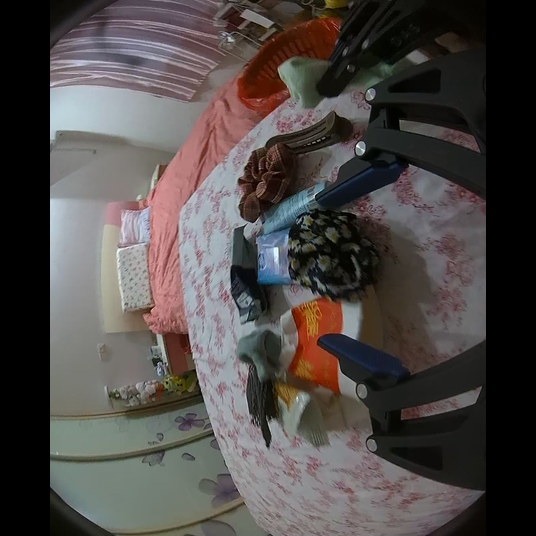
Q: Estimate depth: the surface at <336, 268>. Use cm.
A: 12.5 centimetres
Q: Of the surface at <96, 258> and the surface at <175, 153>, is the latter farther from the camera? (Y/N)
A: Y
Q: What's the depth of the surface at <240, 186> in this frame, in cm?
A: 24.1 centimetres
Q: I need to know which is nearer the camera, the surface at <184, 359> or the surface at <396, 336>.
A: the surface at <396, 336>
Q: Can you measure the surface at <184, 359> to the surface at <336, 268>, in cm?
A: 203.4 centimetres
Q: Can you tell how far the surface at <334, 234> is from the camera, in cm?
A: 12.7 centimetres
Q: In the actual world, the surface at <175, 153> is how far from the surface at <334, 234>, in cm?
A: 343.0 centimetres
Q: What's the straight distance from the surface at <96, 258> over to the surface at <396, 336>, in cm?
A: 249.4 centimetres
